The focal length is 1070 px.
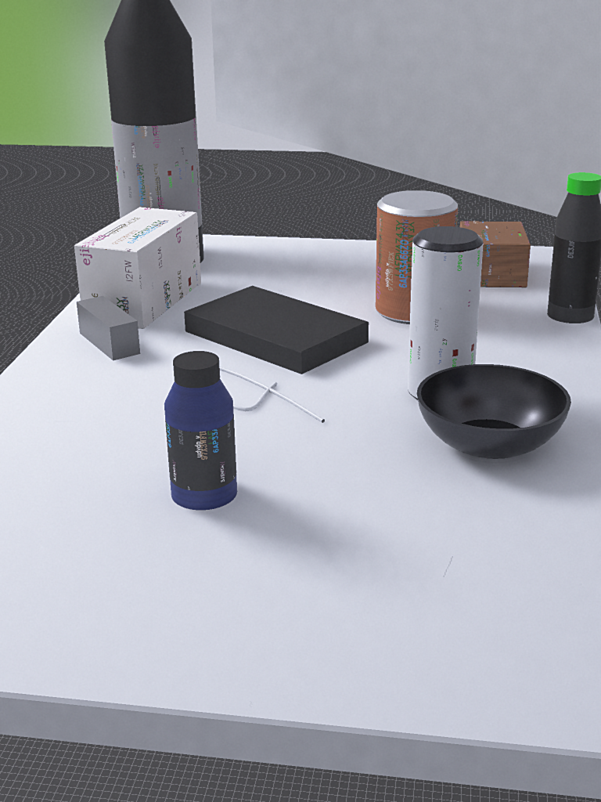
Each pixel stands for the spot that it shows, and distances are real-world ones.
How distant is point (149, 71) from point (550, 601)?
684mm

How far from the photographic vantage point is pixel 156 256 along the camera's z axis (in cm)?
100.6

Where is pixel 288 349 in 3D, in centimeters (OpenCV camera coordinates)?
(-1.0, -4.3, 90.7)

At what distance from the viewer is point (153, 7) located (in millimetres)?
1046

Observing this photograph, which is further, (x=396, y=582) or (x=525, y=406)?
(x=525, y=406)

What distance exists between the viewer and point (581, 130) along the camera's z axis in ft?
13.542

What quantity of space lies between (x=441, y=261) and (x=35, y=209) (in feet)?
13.162

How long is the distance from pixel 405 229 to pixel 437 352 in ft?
0.589

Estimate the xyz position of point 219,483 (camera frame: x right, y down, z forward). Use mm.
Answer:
(-54, 55, 711)

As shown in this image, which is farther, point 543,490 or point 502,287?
point 502,287

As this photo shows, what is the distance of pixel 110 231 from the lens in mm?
1025

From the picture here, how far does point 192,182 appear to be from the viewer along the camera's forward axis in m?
1.125

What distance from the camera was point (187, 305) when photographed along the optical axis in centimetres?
105.6

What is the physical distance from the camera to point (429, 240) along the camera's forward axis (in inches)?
31.44

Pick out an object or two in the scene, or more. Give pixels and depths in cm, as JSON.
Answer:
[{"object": "block", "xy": [108, 327], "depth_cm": 92.8}, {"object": "bottle", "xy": [200, 434], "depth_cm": 69.1}]

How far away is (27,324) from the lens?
3.377 m

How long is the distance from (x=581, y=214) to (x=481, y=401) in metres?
0.241

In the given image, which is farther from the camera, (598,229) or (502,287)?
(502,287)
